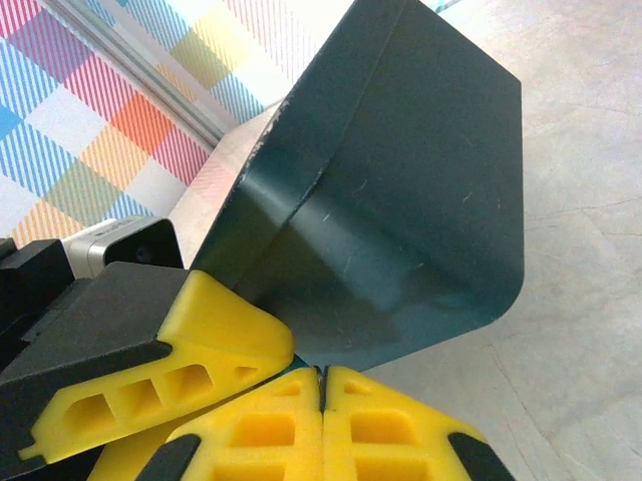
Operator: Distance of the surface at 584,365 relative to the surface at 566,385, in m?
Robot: 0.010
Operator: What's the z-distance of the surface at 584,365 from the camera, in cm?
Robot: 14.4
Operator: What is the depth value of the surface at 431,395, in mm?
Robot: 176
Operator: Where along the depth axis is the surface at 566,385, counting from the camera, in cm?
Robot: 14.4
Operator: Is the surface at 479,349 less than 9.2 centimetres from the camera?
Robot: No
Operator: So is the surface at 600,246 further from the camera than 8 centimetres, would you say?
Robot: Yes
